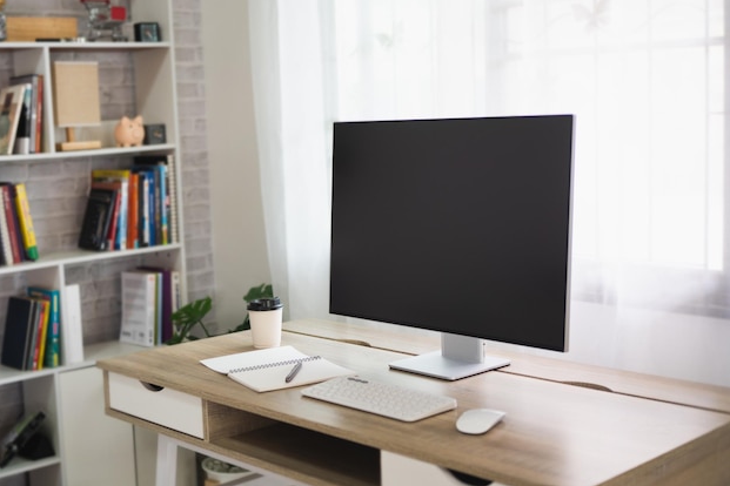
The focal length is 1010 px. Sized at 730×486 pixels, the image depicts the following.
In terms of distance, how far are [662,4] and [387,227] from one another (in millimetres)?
787

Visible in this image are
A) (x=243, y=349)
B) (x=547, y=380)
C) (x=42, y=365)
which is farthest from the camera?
(x=42, y=365)

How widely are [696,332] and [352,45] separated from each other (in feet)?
4.41

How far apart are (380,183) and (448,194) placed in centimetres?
19

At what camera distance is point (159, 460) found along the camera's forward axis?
2453 millimetres

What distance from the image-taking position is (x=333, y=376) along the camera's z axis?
2139 millimetres

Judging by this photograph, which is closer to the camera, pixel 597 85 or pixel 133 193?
pixel 597 85

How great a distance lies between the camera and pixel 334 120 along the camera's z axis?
308 cm

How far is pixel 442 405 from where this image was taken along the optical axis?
186cm

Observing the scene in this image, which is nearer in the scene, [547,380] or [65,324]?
[547,380]

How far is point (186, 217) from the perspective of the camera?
144 inches

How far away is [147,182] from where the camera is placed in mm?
3403

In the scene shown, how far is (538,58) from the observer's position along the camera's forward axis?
98.2 inches

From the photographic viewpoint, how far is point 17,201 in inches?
124

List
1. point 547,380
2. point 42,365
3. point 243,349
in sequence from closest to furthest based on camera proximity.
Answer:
1. point 547,380
2. point 243,349
3. point 42,365

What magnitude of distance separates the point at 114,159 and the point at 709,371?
221cm

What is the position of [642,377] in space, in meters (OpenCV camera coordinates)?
(0.58, 0.28, 2.10)

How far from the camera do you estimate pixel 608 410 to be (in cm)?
184

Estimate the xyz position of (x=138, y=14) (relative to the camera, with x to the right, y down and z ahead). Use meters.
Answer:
(-0.80, -0.81, 3.55)

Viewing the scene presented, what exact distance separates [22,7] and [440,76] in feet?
4.81

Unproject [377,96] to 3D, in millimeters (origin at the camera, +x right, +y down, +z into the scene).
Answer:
(38, -426, 2930)

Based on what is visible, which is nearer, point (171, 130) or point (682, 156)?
point (682, 156)

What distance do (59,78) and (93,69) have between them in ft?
0.41
